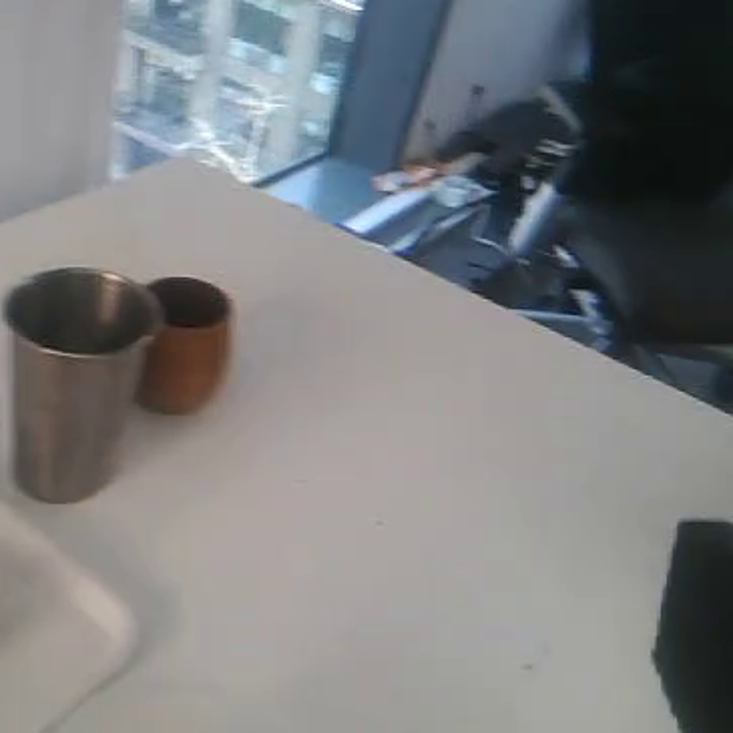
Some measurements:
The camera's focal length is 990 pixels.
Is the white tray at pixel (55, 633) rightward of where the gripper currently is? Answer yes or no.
No.
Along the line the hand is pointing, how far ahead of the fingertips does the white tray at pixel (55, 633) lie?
33.2 centimeters.
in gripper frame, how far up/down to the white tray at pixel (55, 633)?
Down by 27.5 centimeters.
